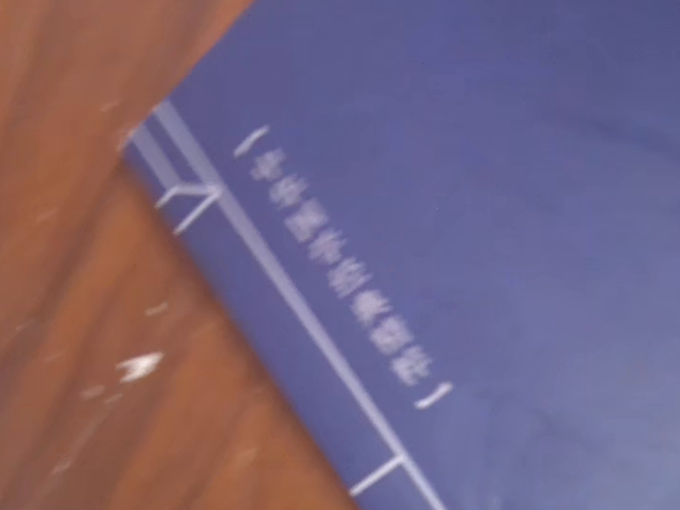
- Can you tell how far the spot at pixel (45, 384) is from the camera? Give it in meters. Digits only.
= 0.11
- Can you tell how far the spot at pixel (645, 473) is from the camera? Give it in meters. Digits only.
= 0.09
- Is the spot at pixel (166, 375) out past 0.2 metres from the camera?
= No.
